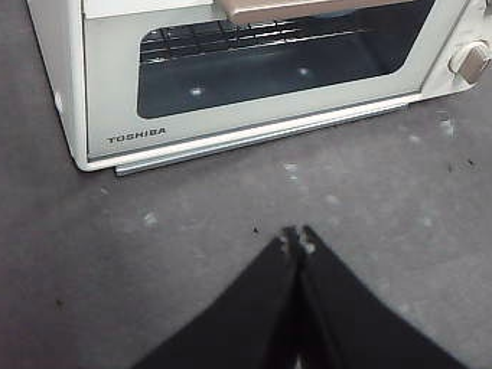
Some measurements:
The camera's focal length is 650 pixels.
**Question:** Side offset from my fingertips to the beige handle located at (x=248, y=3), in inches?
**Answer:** left: 1.1 in

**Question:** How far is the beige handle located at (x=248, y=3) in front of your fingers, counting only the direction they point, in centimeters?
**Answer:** roughly 26.8 cm

